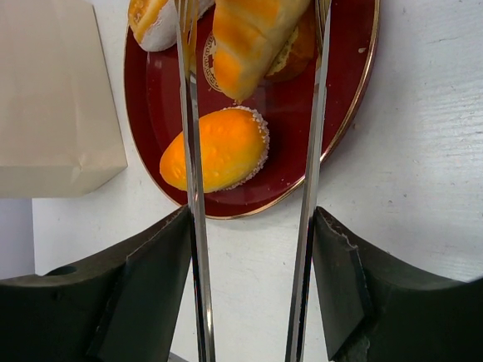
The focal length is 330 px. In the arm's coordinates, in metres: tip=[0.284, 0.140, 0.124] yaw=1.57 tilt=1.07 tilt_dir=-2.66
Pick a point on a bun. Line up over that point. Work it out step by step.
Bun: pixel (234, 133)
Spot straight below the gripper: (356, 202)
Gap right in the picture ≈ -0.065 m
Gap up in the picture ≈ 0.049 m
Picture right, in the arm's axes = (cos(yaw), sin(yaw)) = (cos(1.57), sin(1.57)) = (0.001, 1.000)
Picture up, in the arm's axes = (-sin(yaw), cos(yaw)) = (-1.000, 0.001)
Move = gap right × picture right + gap up × picture up = -0.065 × (0.001, 1.000) + 0.049 × (-1.000, 0.001) = (-0.049, -0.065) m
Target = tip + move = (0.284, 0.140) + (-0.049, -0.065) = (0.235, 0.075) m
Length of the move = √((-0.049)² + (-0.065)²) = 0.081 m
Lined up to begin with (within 0.02 m)? 0.081 ≥ 0.02, so no
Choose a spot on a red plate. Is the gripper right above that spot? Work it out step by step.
Red plate: pixel (283, 104)
Spot straight below the gripper: (356, 202)
Gap right in the picture ≈ -0.059 m
Gap up in the picture ≈ 0.078 m
Picture right, in the arm's axes = (cos(yaw), sin(yaw)) = (cos(1.57), sin(1.57)) = (0.001, 1.000)
Picture up, in the arm's axes = (-sin(yaw), cos(yaw)) = (-1.000, 0.001)
Move = gap right × picture right + gap up × picture up = -0.059 × (0.001, 1.000) + 0.078 × (-1.000, 0.001) = (-0.078, -0.059) m
Target = tip + move = (0.284, 0.140) + (-0.078, -0.059) = (0.206, 0.081) m
Length of the move = √((-0.078)² + (-0.059)²) = 0.098 m
Lined up (within 0.02 m)? 0.098 ≥ 0.02, so no
